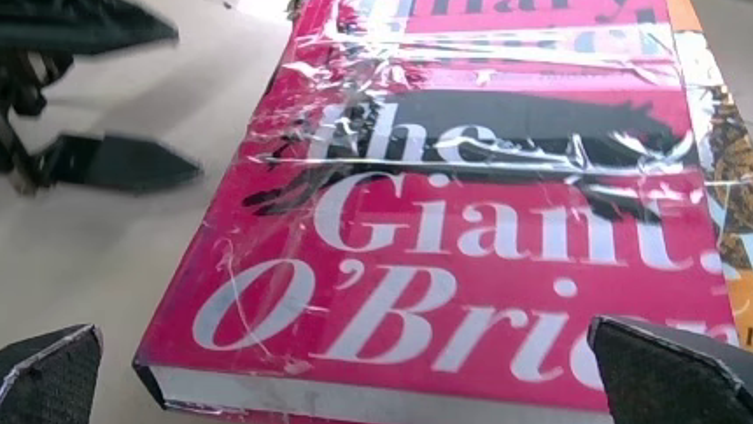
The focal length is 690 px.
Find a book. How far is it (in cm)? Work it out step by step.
Pixel: (464, 179)
Edge pixels: (230, 167), (711, 223)
Apparent size = √((711 - 230)² + (223 - 167)²) = 484 px
Real size ≈ 14.3 cm
Depth = focal length · real size / apparent size = 690 · 14.3 / 484 = 20.4 cm
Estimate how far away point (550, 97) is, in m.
0.226
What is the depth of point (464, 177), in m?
0.207
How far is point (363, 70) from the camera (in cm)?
25.4
